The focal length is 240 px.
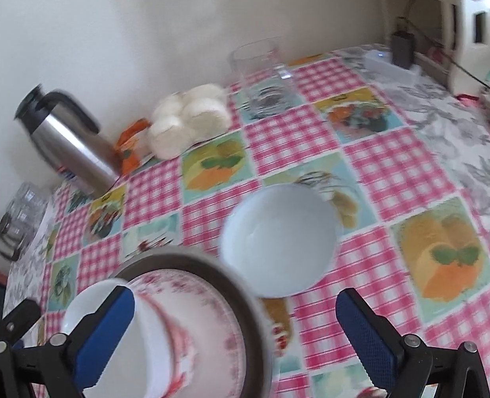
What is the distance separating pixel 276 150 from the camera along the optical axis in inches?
13.68

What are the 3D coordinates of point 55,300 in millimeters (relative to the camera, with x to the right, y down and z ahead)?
(-386, 200, 351)

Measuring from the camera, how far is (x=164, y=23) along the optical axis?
0.400m

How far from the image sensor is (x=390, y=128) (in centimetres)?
30.3

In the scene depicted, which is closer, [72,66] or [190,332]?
[190,332]

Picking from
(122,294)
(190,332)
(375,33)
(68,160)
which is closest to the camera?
(122,294)

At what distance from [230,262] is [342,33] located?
599mm

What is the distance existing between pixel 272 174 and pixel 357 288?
0.607 ft

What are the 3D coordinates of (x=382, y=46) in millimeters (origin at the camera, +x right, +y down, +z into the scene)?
(336, -376, 434)

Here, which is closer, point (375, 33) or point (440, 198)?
point (440, 198)

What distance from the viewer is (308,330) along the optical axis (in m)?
0.209

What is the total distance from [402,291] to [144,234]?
0.358 m

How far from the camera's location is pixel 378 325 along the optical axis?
70 mm

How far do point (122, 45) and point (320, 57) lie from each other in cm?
44.1

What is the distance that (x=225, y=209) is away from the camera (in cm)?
32.5

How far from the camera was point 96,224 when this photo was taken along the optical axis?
414 millimetres

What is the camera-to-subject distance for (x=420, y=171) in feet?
0.831

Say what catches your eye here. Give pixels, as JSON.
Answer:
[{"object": "clear glass mug", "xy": [262, 75]}]
